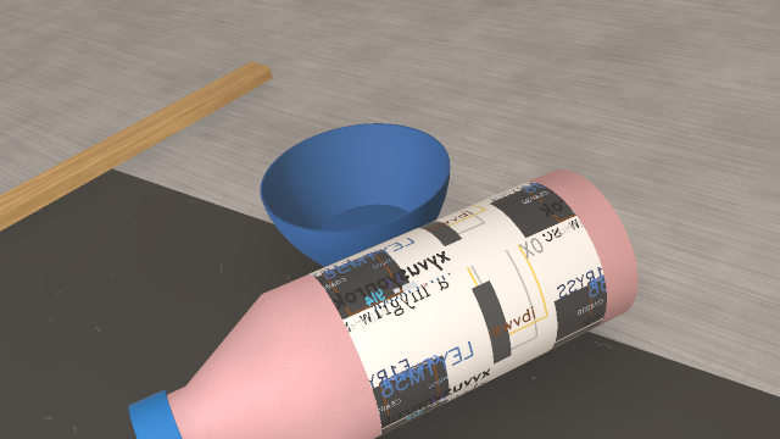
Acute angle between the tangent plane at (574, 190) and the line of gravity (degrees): 84 degrees
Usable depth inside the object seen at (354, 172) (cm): 4.0 centimeters
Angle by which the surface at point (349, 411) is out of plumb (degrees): 12 degrees
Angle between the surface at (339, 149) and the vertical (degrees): 16 degrees
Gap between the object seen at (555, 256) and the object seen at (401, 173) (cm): 1.6 centimeters
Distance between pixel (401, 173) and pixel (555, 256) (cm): 14.1 centimeters
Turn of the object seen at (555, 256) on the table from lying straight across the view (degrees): 26 degrees
